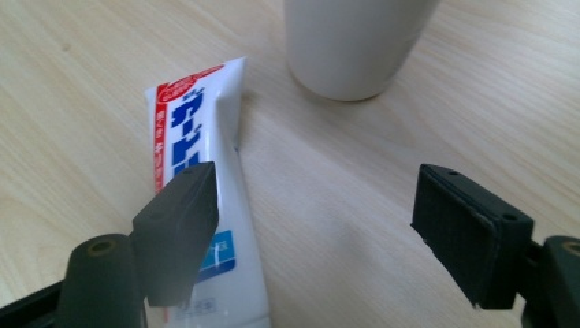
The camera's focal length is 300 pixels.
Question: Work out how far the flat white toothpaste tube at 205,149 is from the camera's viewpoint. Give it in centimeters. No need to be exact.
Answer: 13

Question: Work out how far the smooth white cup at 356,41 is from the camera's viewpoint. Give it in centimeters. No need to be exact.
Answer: 13

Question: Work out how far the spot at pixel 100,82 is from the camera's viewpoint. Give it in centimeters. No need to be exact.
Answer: 18

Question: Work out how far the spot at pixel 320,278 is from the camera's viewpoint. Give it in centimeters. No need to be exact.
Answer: 14

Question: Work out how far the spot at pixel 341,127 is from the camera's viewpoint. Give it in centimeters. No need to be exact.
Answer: 17

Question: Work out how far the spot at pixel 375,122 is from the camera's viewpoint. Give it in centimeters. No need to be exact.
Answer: 17

